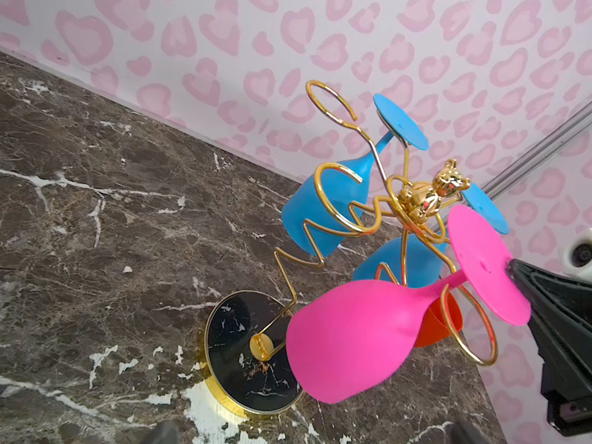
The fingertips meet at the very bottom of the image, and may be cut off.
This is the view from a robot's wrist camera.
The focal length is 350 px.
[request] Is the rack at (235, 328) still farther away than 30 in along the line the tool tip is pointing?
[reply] no
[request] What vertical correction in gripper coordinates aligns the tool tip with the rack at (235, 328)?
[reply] 8.2 in down
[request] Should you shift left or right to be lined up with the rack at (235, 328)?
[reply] left
